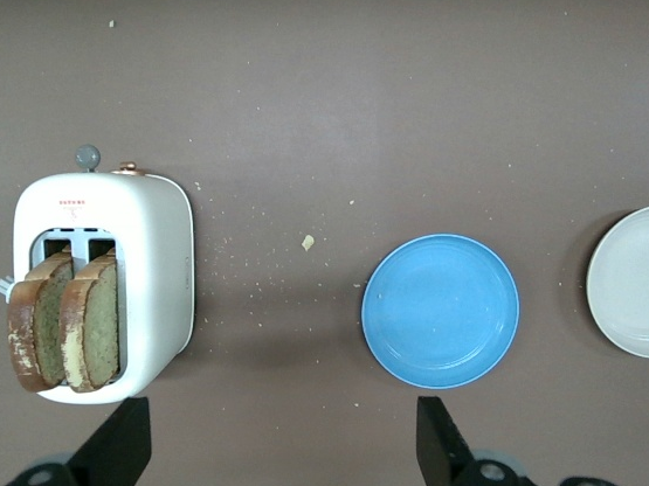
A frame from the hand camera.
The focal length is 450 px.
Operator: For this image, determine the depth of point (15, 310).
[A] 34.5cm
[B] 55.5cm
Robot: [A]
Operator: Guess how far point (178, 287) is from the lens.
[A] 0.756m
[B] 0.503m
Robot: [B]
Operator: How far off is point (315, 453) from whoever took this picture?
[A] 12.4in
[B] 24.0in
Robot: [B]
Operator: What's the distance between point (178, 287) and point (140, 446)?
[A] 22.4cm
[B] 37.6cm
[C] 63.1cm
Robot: [B]
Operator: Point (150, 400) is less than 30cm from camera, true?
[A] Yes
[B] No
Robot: [B]
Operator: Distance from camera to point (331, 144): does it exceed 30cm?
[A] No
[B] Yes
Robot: [B]
